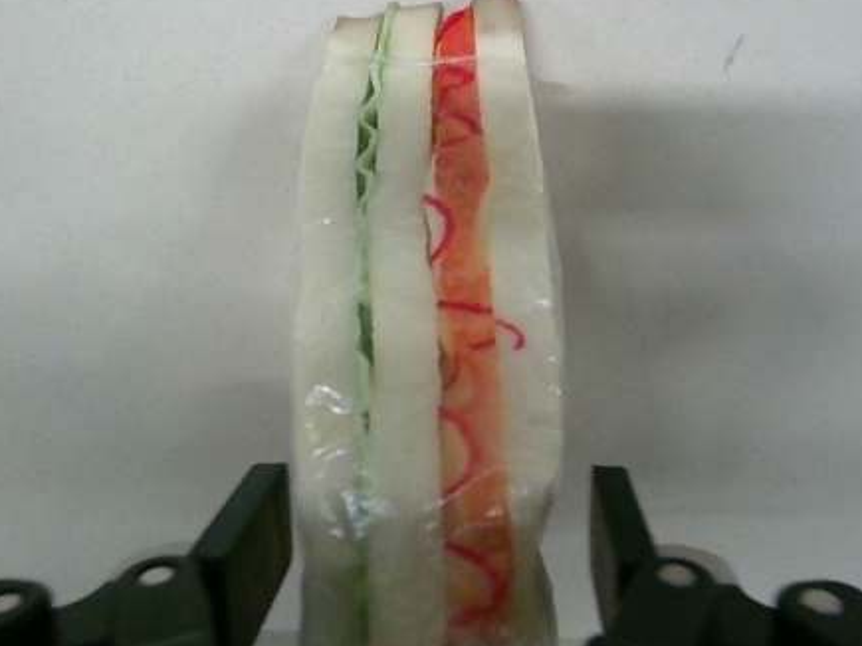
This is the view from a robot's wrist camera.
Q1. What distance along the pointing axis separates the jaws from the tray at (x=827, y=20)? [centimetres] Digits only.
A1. 5.0

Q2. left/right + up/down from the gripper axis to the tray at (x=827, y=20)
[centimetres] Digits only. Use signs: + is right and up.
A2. +9.6, +10.4

